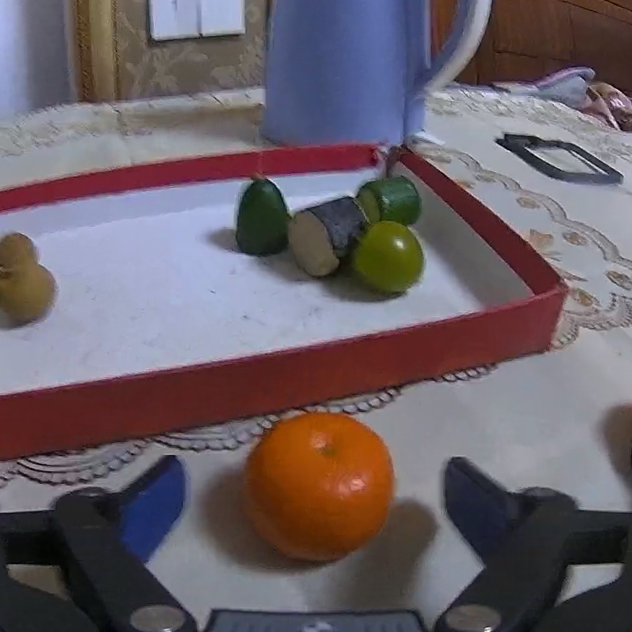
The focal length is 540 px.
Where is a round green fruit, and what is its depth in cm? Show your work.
Position in the image: (389, 256)
Edge pixels: (358, 242), (422, 273)
Span in the image = √((422 − 358)² + (273 − 242)²) = 71 px
Physical span ≈ 3.4 cm
Depth = focal length × physical span ÷ span in the image = 540 × 3.4 ÷ 71 = 25.9 cm
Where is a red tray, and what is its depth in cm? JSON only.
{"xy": [165, 331], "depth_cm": 23.1}
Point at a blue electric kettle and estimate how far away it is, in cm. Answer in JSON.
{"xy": [353, 71], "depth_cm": 39.7}
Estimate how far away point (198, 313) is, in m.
0.245
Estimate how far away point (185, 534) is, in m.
0.154
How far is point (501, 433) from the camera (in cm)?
19.4
